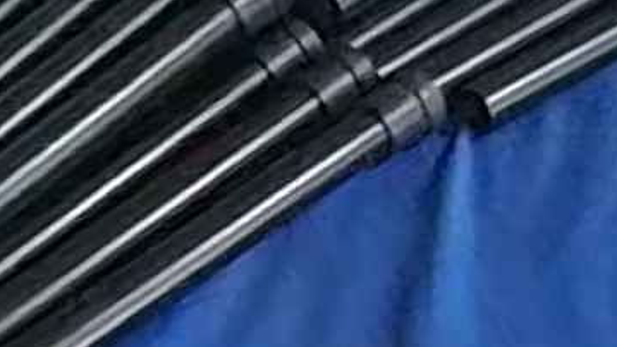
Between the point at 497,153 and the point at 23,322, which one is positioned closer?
the point at 23,322

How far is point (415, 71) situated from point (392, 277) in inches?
4.70

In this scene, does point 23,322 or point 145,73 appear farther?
point 145,73

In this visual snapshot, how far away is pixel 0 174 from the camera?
55.6cm

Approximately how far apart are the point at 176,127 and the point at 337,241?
9.6 centimetres

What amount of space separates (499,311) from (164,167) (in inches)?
6.50

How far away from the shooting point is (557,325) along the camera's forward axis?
0.54 metres

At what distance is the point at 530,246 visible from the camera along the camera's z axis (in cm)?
56.7

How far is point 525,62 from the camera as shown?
64.1cm

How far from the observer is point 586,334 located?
0.53 meters

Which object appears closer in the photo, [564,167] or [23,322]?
[23,322]

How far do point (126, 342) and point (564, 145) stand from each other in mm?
226

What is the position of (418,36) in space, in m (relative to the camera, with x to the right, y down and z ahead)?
(0.055, -0.068, 0.657)

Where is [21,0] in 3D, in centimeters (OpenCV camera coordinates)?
(-14.1, -8.4, 64.2)

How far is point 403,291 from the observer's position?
555 millimetres

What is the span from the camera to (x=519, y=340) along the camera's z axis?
1.737 ft

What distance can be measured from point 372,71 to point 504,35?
72 mm

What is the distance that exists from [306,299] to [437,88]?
0.13 m

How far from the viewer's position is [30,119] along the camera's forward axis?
57.9 cm

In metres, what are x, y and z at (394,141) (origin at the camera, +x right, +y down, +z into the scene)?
(0.040, -0.015, 0.606)

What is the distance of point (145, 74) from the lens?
0.60 meters
